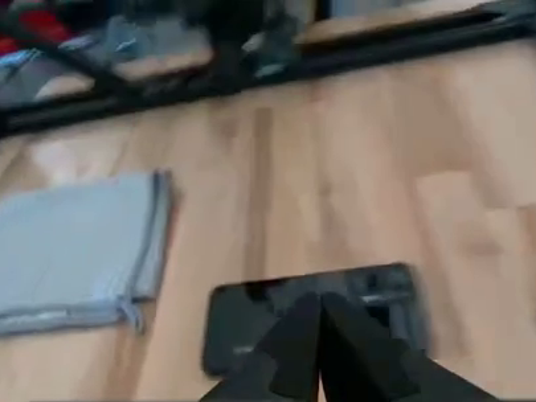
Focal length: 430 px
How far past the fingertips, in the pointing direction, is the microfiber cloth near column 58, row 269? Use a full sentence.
The axial distance from the jaws to the microfiber cloth near column 58, row 269 is 9.6 inches.
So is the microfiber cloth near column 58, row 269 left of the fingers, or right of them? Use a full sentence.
Relative to the end effector, the microfiber cloth near column 58, row 269 falls on the left.
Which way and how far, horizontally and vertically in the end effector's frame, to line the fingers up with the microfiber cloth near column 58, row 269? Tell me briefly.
You'd move 8.0 inches to the left and 3.9 inches down.
